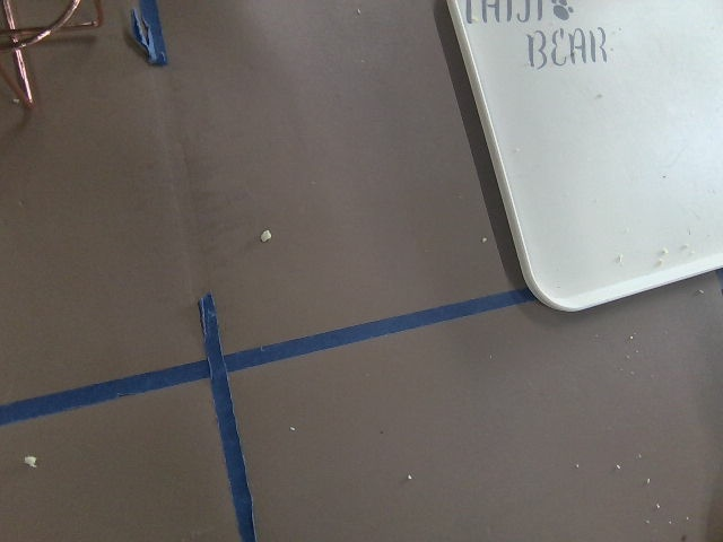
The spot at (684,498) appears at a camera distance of 37.5 cm.
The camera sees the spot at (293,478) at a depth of 29.0 cm.
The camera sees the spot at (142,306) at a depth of 27.9 cm.
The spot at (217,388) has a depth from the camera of 28.5 cm.
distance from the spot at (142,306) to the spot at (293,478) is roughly 12.4 cm
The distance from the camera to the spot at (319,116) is 33.1 cm.
